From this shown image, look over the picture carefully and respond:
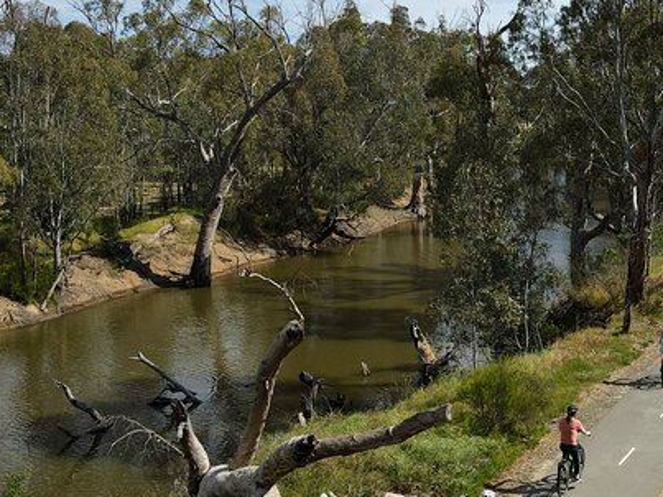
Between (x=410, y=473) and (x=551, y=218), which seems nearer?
(x=410, y=473)

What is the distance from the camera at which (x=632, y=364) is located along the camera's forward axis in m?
23.6

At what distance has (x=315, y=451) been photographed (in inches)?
442

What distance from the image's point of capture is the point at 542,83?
37711 mm

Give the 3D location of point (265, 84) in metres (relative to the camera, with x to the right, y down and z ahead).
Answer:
(-4.29, -10.82, 60.10)

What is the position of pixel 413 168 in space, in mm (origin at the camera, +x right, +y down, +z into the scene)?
(6260, -6055, 67759)

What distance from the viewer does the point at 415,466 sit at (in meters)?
16.3

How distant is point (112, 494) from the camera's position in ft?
72.2

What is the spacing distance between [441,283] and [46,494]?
29.5m

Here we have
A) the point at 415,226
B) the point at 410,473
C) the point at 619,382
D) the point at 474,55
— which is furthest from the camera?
the point at 415,226

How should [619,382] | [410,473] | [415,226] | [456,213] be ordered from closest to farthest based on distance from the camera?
1. [410,473]
2. [619,382]
3. [456,213]
4. [415,226]

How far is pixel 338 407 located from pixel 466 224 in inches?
280

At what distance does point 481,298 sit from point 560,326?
18.3ft

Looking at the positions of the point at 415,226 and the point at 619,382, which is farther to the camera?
the point at 415,226

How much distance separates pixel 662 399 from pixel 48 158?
3252 cm

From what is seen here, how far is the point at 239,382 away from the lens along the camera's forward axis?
31.0 meters

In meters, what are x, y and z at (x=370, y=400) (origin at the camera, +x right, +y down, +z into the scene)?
(1.29, 4.93, 28.92)

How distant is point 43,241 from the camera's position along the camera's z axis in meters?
47.1

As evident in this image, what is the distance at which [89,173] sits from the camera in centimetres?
4526

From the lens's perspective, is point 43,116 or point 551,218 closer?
point 551,218

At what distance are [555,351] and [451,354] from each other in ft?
14.5

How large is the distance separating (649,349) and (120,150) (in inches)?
1359

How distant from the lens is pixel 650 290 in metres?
31.4
